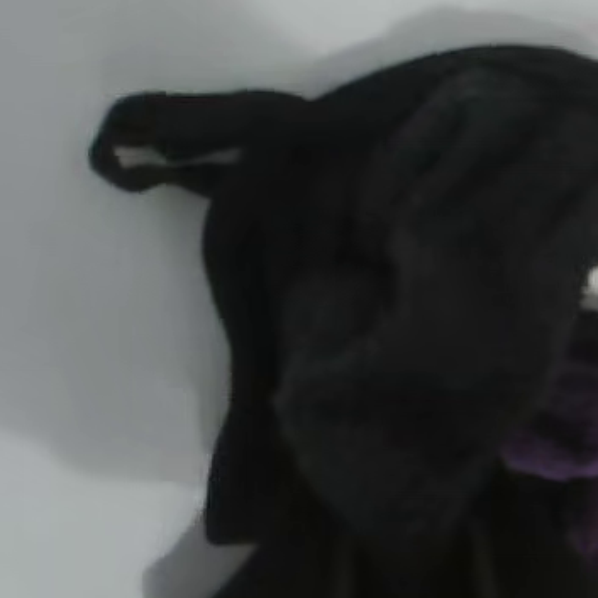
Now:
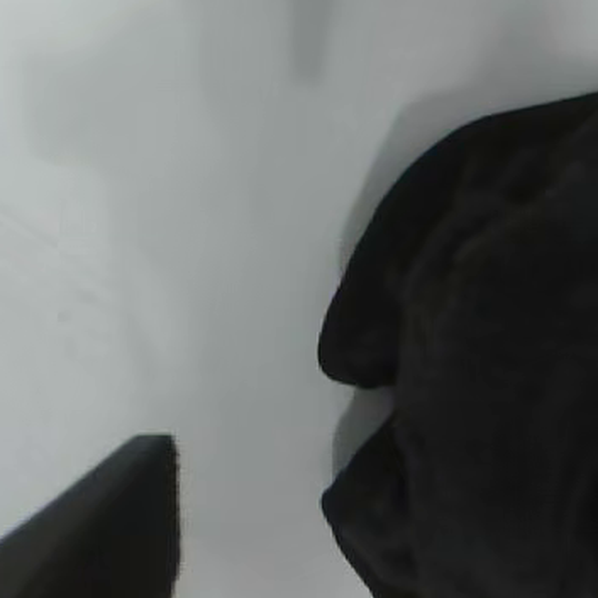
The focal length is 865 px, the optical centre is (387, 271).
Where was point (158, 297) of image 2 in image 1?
out of view
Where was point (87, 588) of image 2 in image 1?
on the gripper
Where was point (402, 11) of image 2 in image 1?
out of view
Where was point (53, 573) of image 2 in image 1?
on the gripper
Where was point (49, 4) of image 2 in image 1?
out of view
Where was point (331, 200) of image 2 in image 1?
out of view
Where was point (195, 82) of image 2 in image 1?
out of view
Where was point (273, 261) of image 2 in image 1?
out of view
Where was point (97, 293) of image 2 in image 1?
out of view
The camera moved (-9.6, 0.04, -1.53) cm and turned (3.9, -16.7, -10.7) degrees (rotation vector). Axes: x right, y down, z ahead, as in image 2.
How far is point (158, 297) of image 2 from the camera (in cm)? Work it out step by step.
In image 1: out of view, so can't triangulate
Depth by eye ≈ 22.1 cm
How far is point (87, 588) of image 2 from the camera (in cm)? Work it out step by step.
In image 1: it moves with the camera, so can't triangulate
Depth by eye ≈ 9.0 cm
